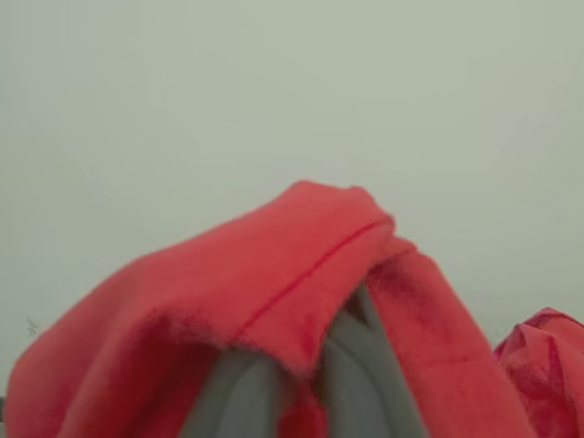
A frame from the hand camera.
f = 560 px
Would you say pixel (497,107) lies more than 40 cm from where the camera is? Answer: Yes.
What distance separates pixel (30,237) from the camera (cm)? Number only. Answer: 86.2
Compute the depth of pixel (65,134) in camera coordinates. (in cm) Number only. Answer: 81.1
